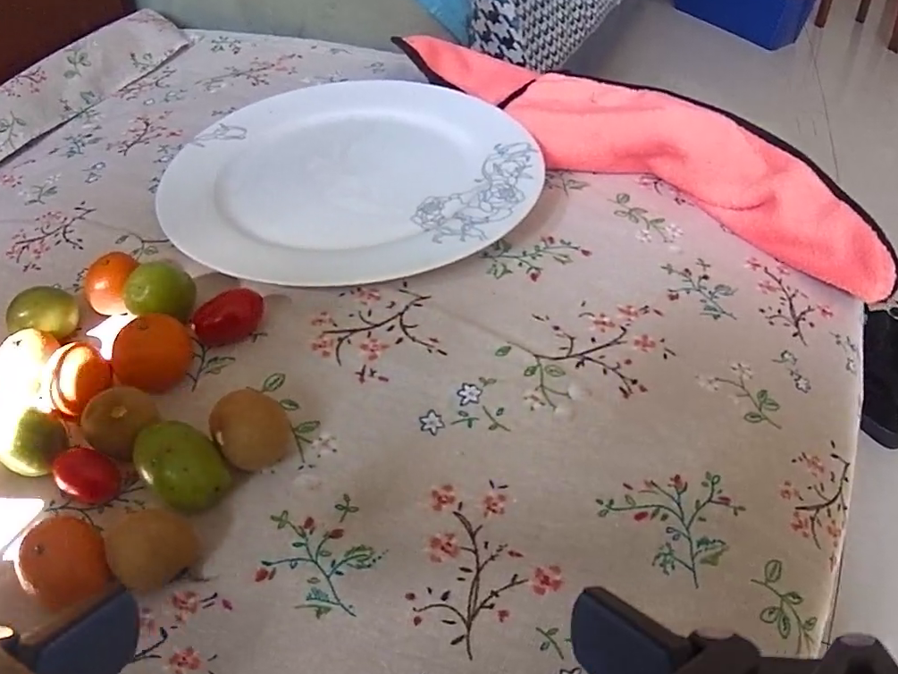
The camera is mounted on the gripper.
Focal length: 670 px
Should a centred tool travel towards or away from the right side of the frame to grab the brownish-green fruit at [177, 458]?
away from

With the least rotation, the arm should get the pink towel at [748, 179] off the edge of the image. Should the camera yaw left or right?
left

